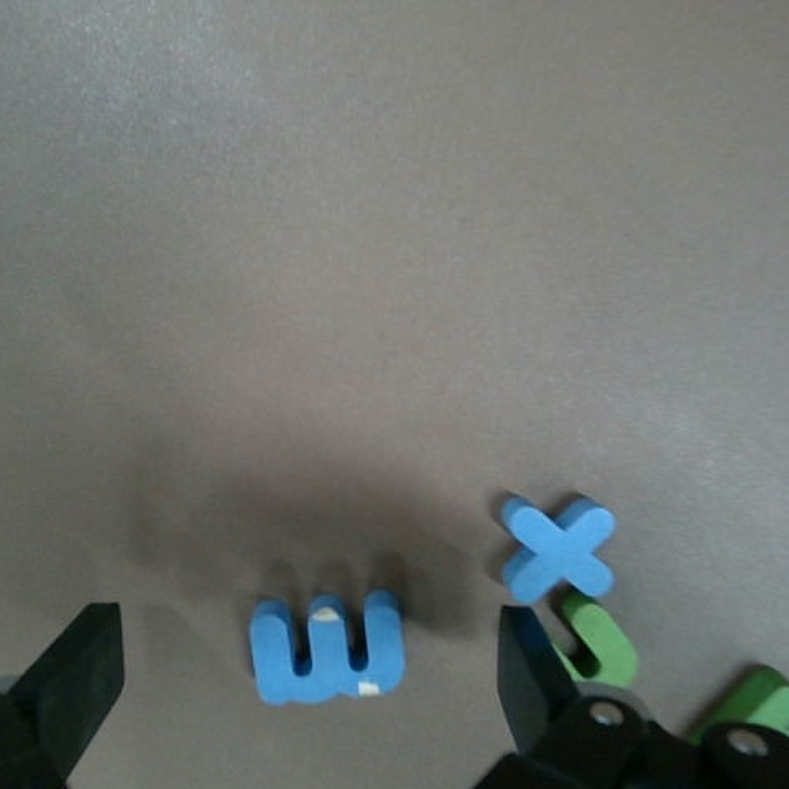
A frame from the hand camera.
- How far must the arm move sideways so the gripper is aligned with the green letter near column 595, row 645?
a) right by 69 mm
b) left by 69 mm
- a) right by 69 mm
- How far must I translate sideways so my jaws align with the blue three-legged foam letter near column 326, row 651?
- right by 5 mm
- Compute the depth of the green letter near column 595, row 645 in camera coordinates.
a) 312 mm
b) 152 mm
- b) 152 mm
